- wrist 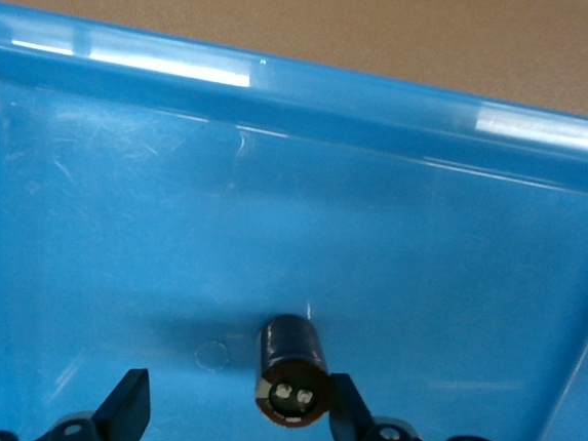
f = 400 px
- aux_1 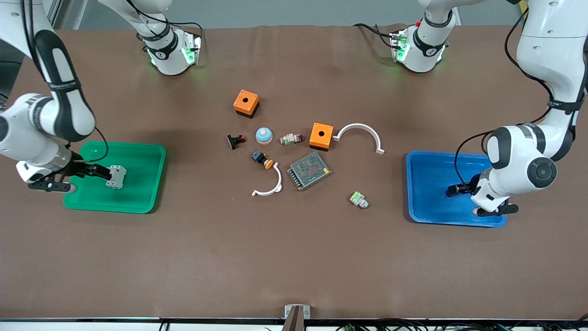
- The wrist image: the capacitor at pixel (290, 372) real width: 0.027 m
